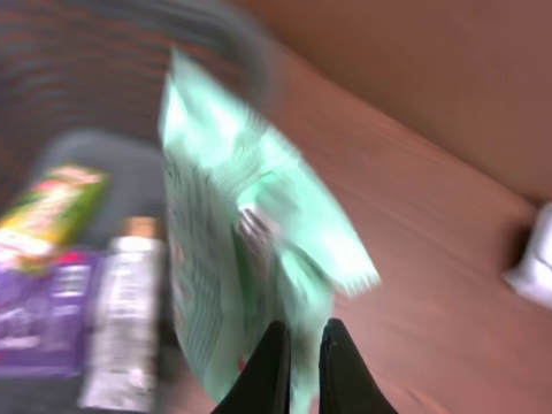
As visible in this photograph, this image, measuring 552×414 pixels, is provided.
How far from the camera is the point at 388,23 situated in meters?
0.520

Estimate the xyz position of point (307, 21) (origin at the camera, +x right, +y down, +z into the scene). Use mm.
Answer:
(52, -299, 597)

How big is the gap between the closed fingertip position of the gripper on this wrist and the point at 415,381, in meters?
0.497

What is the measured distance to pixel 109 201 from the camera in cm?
49.7

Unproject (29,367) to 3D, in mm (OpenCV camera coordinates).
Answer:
(-246, 161, 385)

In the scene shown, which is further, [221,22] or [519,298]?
[519,298]

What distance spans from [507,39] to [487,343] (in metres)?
0.423

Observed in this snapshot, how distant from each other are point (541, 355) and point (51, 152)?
0.761 meters

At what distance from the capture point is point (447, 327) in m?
0.534

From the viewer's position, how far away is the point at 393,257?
55.8 cm

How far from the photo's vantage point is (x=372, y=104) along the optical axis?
2.104 feet

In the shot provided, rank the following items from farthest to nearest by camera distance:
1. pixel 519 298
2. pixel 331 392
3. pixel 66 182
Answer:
pixel 519 298, pixel 66 182, pixel 331 392

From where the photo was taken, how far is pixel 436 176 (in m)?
0.612

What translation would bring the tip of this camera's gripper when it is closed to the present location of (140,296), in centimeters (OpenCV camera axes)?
(-15.6, 6.6, 33.3)

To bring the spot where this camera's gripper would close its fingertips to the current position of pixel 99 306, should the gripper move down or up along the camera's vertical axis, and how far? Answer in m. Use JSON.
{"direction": "down", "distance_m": 0.076}

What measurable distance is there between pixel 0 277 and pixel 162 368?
0.657 feet

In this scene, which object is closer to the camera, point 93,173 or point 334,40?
point 93,173

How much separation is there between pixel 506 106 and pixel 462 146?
11.2 cm

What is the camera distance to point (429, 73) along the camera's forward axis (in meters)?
0.543

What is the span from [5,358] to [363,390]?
0.443 metres

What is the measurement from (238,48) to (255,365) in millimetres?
286

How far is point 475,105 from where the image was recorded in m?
0.543

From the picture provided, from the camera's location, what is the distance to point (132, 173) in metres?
0.514

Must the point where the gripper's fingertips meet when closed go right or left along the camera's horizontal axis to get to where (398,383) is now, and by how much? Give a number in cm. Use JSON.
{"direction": "right", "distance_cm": 16.4}

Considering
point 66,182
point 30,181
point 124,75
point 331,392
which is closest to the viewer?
point 331,392

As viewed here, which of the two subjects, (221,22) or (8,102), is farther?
(8,102)

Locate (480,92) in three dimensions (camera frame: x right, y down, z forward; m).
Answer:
(0.296, -0.166, 0.521)
